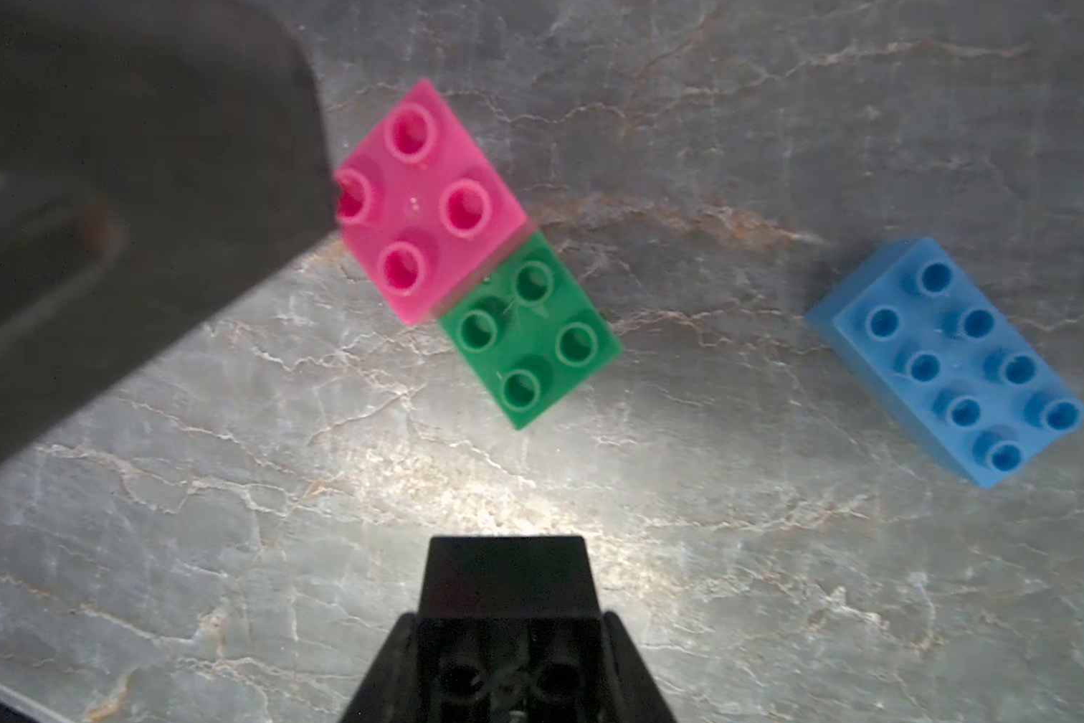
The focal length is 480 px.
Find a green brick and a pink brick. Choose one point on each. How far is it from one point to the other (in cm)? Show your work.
Green brick: pixel (528, 333), depth ≈ 11.0 cm
Pink brick: pixel (428, 210), depth ≈ 9.1 cm
Offset across the image ≈ 2.9 cm
Depth offset = 11.0 - 9.1 = 1.9 cm
Distance = √(offset across the image² + depth offset²) = √(2.9² + 1.9²) = 3.5 cm
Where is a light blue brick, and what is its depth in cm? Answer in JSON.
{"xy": [935, 351], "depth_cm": 13.6}
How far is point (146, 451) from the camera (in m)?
0.20
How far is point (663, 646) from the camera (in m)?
0.18
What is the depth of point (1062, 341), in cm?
14.7
